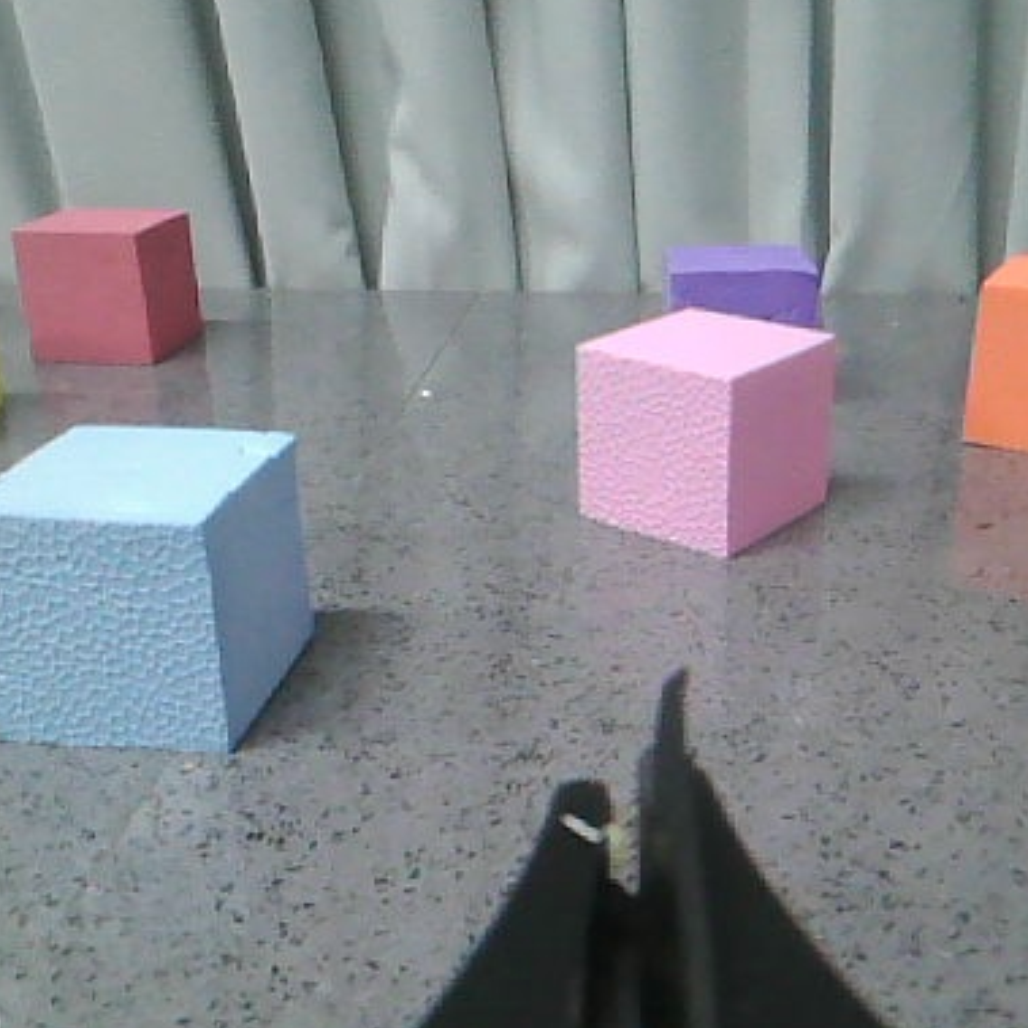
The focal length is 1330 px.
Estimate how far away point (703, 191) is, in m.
0.746
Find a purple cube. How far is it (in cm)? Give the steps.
Pixel: (736, 280)
Opposite edges: (668, 286), (817, 286)
Span in the image = 817 - 668 = 149 px
Actual span ~ 6.0 cm
Depth = focal length * actual span / span in the image = 1330 * 6.0 / 149 = 53.6 cm
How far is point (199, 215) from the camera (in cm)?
75.9
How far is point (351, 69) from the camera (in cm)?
74.3
